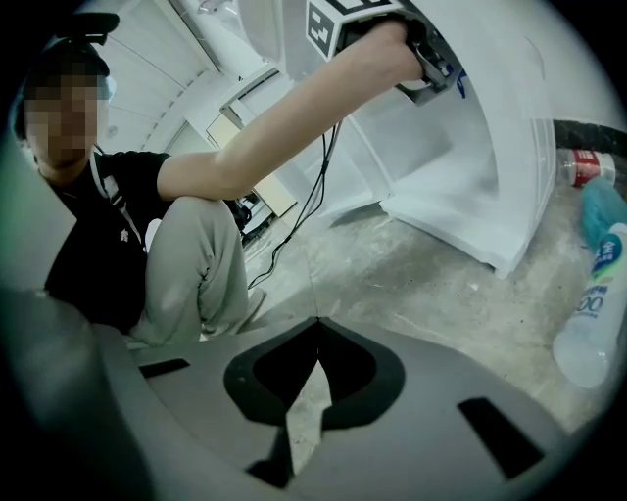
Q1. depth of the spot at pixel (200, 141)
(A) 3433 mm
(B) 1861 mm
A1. (B)

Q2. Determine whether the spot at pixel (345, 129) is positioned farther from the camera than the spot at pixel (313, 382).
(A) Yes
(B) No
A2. (A)

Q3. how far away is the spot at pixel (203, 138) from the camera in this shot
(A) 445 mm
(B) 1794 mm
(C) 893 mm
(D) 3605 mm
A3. (B)

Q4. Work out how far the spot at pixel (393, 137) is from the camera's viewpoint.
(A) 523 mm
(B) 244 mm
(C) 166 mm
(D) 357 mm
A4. (B)

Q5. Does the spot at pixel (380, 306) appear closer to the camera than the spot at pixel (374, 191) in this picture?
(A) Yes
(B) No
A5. (A)

